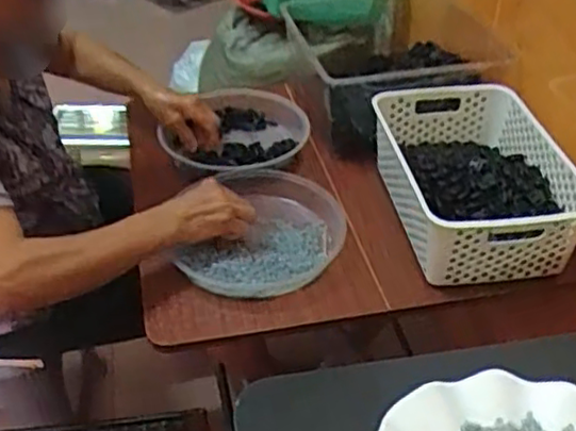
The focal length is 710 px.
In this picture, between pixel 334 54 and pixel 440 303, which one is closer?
pixel 440 303

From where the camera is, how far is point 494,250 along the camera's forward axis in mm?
848

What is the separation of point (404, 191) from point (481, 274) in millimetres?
169

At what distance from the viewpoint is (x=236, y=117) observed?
1.23 m

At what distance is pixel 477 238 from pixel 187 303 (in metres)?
0.35

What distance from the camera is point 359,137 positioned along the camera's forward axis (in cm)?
115.3

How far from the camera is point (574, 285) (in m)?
0.90

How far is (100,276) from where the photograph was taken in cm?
82.5

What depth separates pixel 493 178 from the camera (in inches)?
37.09

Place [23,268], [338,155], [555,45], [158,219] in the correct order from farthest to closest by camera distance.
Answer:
[338,155]
[555,45]
[158,219]
[23,268]

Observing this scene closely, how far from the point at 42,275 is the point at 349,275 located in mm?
363

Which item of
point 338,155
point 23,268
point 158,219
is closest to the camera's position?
point 23,268

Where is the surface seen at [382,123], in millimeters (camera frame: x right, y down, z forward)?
(139, -134, 1056)

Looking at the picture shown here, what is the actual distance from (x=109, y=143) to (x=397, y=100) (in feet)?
3.30

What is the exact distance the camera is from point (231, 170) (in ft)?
3.44

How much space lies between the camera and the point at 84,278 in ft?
2.64

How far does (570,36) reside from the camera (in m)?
0.99

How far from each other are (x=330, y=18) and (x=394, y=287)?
0.79m

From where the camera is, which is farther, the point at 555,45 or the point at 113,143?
the point at 113,143

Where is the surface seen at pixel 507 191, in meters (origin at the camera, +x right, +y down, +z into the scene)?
(0.283, -0.032, 0.934)

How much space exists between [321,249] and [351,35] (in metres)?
0.77

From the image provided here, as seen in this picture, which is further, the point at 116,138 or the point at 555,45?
the point at 116,138

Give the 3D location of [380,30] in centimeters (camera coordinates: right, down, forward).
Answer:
(20.4, -40.9, 159.6)
